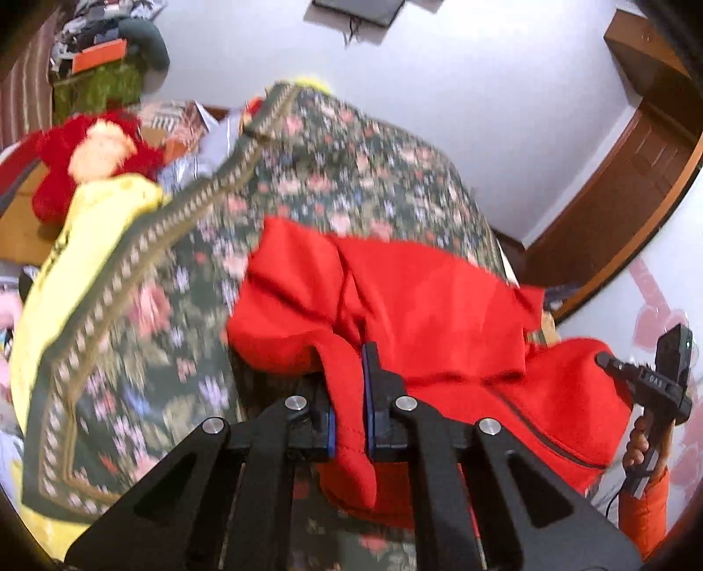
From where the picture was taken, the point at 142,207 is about 10.4 in away.
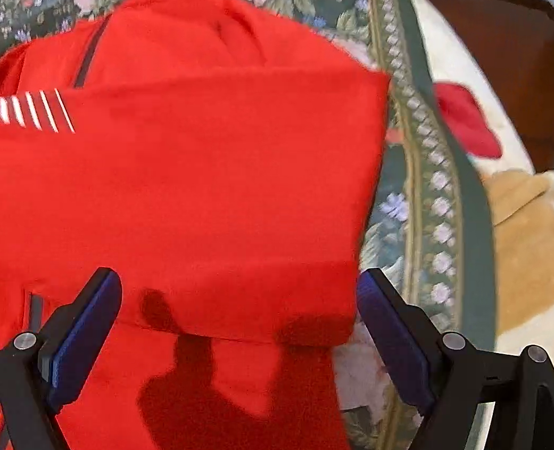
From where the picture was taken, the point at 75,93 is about 7.9 in away.
